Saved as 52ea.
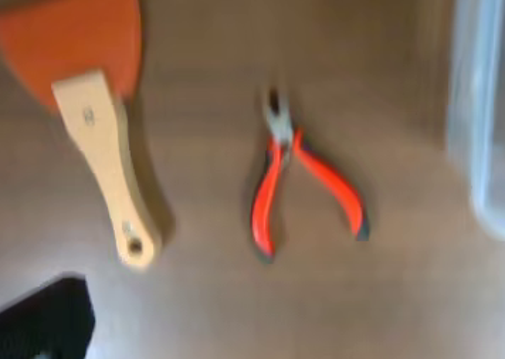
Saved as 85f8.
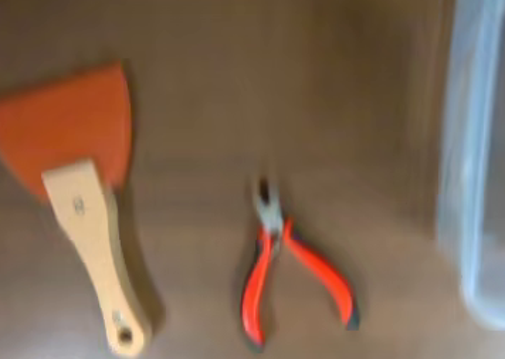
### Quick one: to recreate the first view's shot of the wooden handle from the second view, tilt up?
no

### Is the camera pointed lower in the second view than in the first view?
no

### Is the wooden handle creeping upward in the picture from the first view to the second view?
no

